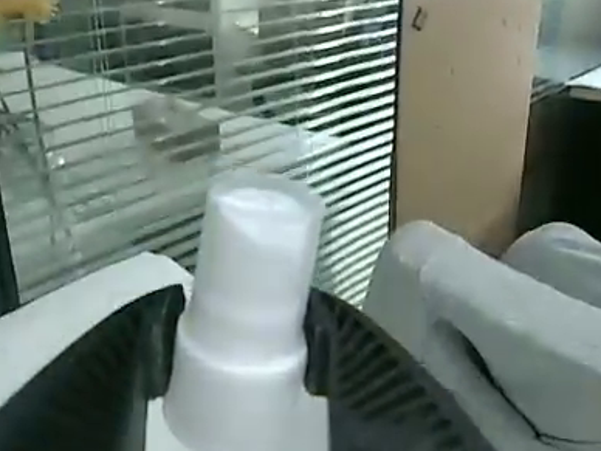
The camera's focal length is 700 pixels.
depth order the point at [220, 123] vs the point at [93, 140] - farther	the point at [220, 123]
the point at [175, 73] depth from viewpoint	802 mm
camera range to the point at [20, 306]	706 mm
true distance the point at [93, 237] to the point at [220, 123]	223 mm
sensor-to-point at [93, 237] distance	778 mm
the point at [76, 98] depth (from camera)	721 mm
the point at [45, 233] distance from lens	726 mm
